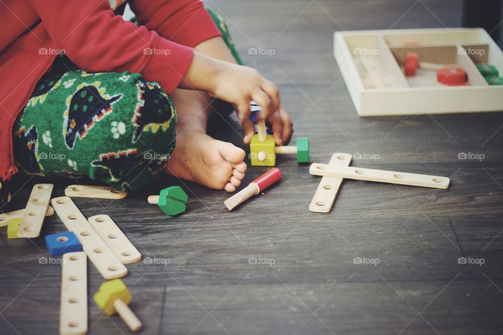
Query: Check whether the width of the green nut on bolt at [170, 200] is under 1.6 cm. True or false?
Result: false
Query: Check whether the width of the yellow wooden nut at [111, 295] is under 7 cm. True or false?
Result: true
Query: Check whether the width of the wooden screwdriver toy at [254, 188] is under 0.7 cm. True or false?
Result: false
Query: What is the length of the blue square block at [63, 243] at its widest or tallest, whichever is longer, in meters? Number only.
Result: 0.041
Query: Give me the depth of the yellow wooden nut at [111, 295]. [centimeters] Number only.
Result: 92.8
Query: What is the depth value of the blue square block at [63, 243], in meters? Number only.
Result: 1.024
